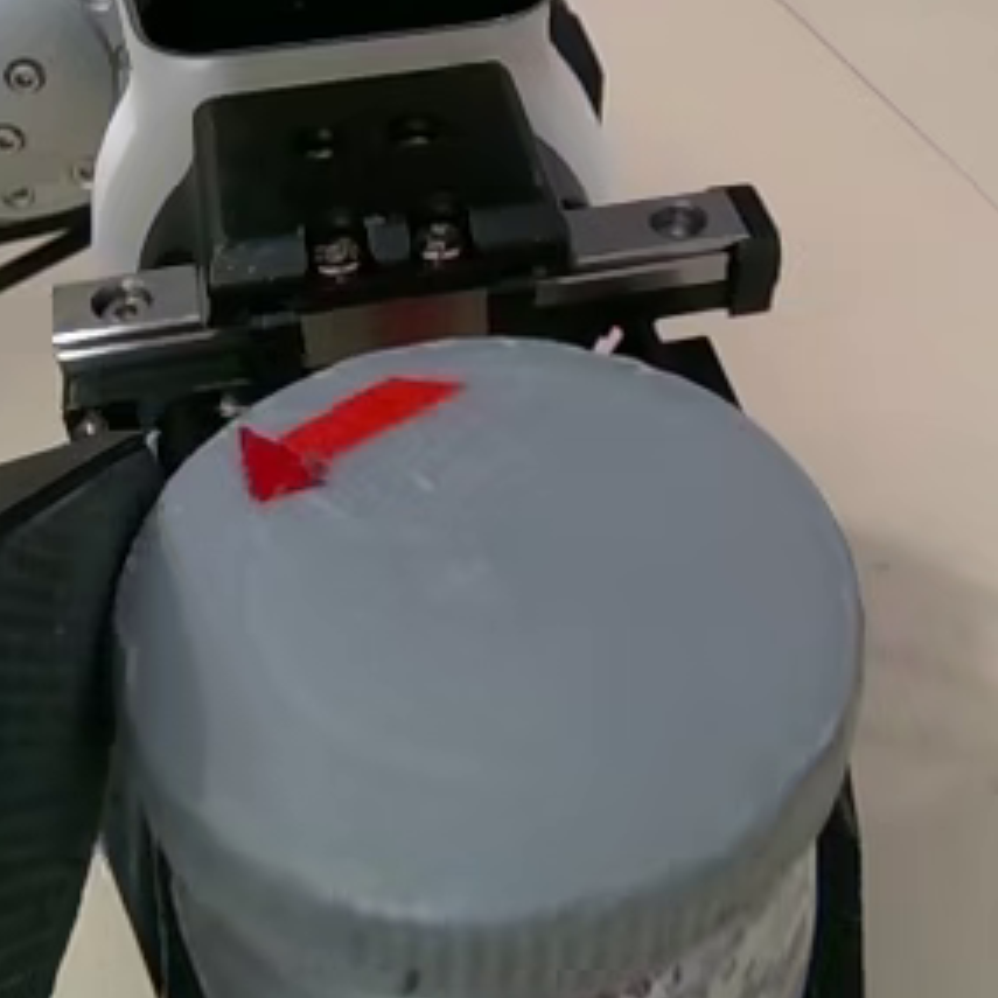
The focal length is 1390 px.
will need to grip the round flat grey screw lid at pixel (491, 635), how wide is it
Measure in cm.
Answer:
4.6 cm
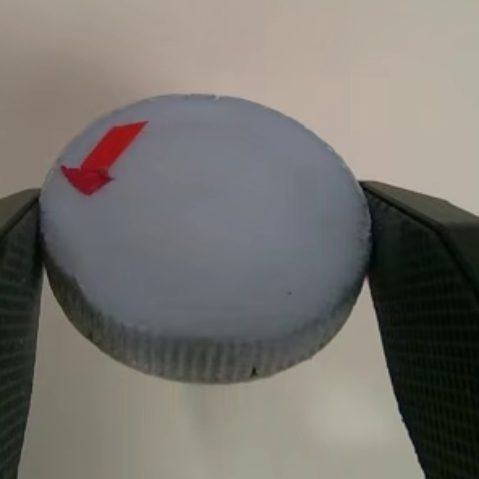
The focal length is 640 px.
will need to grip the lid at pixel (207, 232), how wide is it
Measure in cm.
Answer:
4.6 cm
